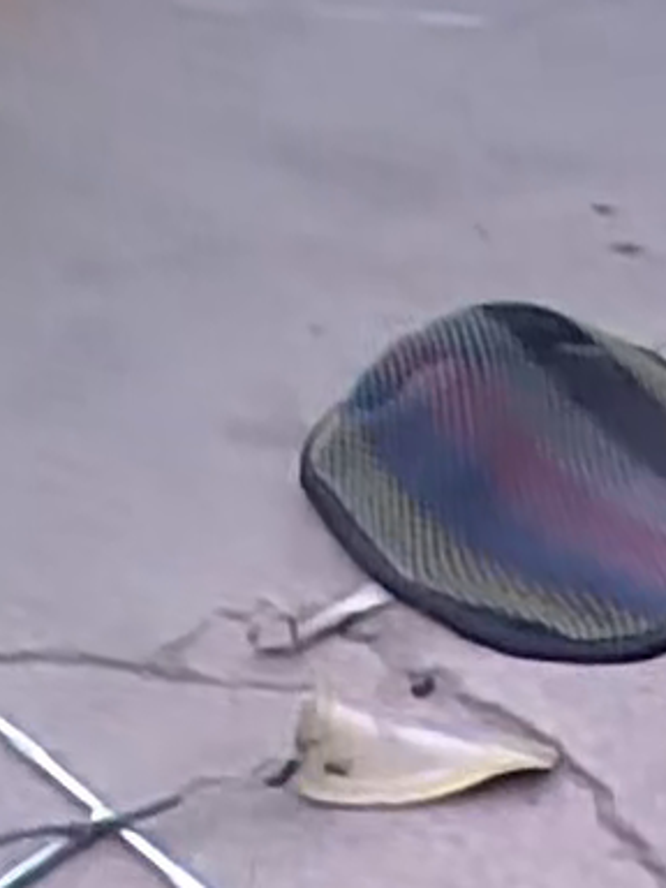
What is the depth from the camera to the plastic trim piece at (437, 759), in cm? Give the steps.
Edges: (299, 710), (552, 769)
Physical span across the view ≈ 13.1 cm
Span in pixels = √((552 - 299)² + (769 - 710)²) = 260 px
Focal length ≈ 1650 px
Depth = focal length · physical span / span in pixels = 1650 · 13.1 / 260 = 83.1 cm
